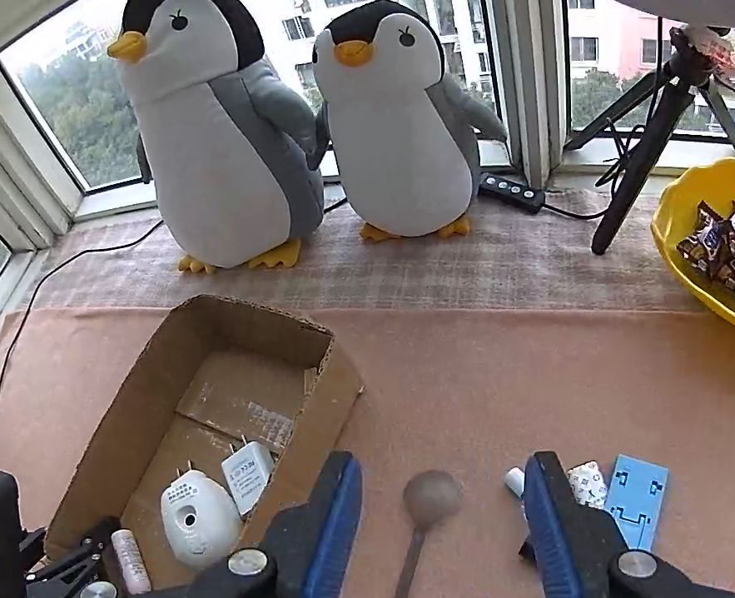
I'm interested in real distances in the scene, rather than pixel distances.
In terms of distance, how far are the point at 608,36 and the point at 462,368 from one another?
1.079ft

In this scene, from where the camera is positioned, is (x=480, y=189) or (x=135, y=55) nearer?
(x=135, y=55)

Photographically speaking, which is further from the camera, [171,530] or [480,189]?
[480,189]

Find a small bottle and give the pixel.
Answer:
[514,482]

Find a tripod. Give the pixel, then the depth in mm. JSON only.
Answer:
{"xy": [656, 147], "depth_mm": 340}

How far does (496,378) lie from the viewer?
0.368 metres

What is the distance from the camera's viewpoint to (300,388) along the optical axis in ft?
1.329

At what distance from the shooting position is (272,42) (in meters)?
0.483

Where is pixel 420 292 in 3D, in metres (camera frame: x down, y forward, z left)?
(-0.005, 0.442, -0.046)

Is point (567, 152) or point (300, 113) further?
point (567, 152)

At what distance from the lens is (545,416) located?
33.8 centimetres

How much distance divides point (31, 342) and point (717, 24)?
79.0 centimetres

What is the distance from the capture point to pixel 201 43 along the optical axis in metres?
0.381

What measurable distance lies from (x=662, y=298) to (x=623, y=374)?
0.084m

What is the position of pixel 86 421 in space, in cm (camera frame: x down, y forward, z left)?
(11.9, 46.5, 29.6)

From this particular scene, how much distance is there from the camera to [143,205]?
67.0 cm

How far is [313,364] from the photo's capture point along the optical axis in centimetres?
40.8

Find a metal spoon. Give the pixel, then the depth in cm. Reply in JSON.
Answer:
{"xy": [410, 572], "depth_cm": 29.7}

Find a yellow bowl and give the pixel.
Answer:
(731, 306)

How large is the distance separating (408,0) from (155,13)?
0.742 feet

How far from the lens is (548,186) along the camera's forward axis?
481 mm
